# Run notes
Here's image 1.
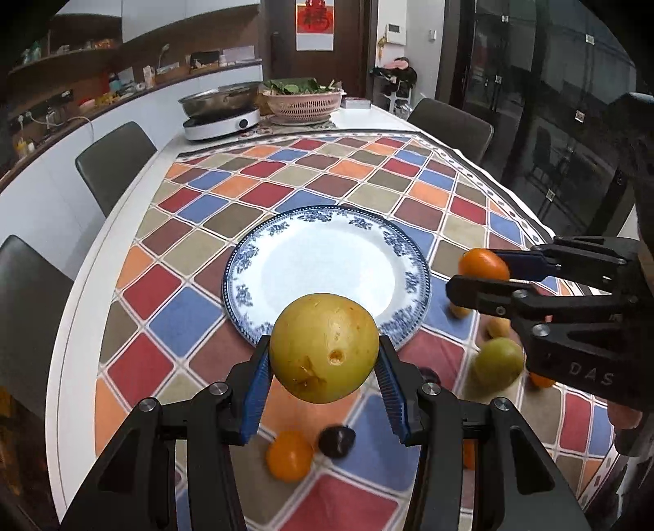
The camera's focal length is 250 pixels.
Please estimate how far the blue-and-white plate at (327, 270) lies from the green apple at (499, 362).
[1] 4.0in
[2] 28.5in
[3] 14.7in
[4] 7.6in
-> 4
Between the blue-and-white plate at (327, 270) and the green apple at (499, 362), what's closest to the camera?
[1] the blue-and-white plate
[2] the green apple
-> 2
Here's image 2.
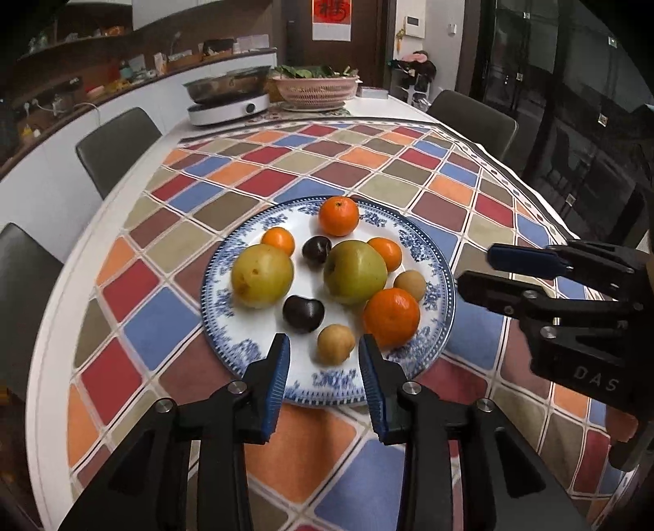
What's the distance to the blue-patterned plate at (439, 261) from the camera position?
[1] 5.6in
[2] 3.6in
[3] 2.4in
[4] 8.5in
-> 4
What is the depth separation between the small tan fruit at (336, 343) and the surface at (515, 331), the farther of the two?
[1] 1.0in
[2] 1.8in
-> 1
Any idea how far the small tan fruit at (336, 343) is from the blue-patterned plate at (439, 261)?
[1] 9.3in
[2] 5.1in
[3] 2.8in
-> 2
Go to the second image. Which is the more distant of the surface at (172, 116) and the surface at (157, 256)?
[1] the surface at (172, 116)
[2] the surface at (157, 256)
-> 1
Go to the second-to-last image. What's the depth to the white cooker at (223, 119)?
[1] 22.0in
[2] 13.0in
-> 1
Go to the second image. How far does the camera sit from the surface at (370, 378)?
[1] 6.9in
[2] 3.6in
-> 2
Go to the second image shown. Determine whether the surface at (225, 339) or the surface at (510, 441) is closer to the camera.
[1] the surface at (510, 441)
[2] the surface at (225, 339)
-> 1
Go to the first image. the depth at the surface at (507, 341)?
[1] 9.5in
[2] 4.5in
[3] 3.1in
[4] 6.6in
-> 4
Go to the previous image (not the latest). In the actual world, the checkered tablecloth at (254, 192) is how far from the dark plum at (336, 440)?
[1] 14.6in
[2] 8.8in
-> 1
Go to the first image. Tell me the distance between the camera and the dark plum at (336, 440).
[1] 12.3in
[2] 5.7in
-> 2
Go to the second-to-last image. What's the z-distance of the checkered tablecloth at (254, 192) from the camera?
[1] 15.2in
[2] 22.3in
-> 1
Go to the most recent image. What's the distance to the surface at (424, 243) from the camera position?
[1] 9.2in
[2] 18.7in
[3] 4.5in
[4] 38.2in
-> 1
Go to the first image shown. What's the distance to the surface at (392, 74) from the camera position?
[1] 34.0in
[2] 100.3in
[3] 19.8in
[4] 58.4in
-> 4
